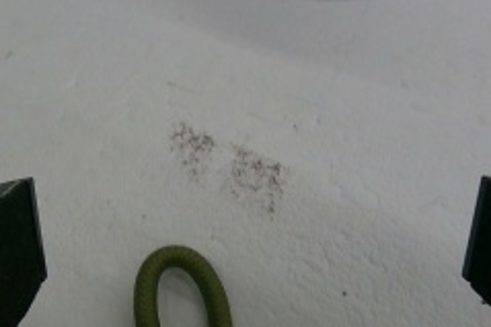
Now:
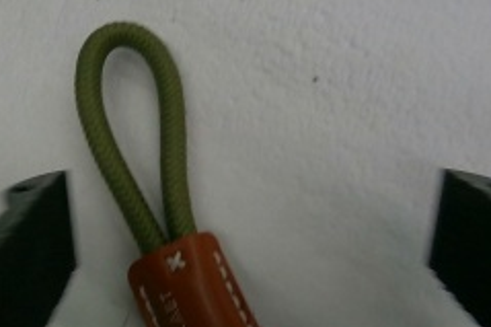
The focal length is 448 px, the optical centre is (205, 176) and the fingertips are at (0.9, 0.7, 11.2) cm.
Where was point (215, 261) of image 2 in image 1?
out of view
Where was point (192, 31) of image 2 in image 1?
[230, 249]
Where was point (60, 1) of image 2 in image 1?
[108, 218]
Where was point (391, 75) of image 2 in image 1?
[409, 289]
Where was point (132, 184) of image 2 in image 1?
out of view
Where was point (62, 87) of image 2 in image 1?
[115, 302]
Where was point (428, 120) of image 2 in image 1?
out of view
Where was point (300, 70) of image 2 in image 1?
[330, 285]
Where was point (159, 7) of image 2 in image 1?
[199, 225]
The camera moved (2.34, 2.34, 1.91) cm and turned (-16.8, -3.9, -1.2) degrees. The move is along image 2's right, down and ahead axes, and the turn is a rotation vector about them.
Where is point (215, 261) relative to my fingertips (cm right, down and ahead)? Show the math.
Same point in image 1: out of view, so can't triangulate
Depth by eye ≈ 10.9 cm
Right of the camera = (x - centre x) · depth / focal length = (215 - 205) · 10.9 / 448 = 0.2 cm
Down from the camera = (y - centre y) · depth / focal length = (261 - 176) · 10.9 / 448 = 2.1 cm
Offset = (right, down, depth) - fingertips = (0.2, 2.1, 10.9) - (0.9, 0.7, 11.2) = (-0.7, 1.4, -0.3) cm
Would the fingertips close on that exact spot? maybe
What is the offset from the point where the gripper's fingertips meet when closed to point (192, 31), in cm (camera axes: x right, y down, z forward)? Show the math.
Same point in image 1: (230, 249)
Lens distortion: small
With the camera's turn undone = (230, 249) rotated by (16.8, 3.9, 1.2) degrees = (261, 117)
Shift in y = 117 - 31 = 86 px
Pixels from centre = 117 - 176 = -59 px
Depth = (focal length · move down - pixels from centre · move ahead) / shift = (448 · 2.34 - (-59) · 1.91) / 86 = (1048.32 - (-112.69)) / 86 = 1161.01 / 86 = 13.5 cm
Right of the camera = (x - centre x) · depth / focal length = (192 - 205) · 13.5 / 448 = -0.4 cm
Down from the camera = (y - centre y) · depth / focal length = (31 - 176) · 13.5 / 448 = -4.4 cm
Offset = (right, down, depth) - fingertips = (-0.4, -4.4, 13.5) - (0.9, 0.7, 11.2) = (-1.3, -5.1, 2.3) cm
Would the fingertips close on that exact spot? no
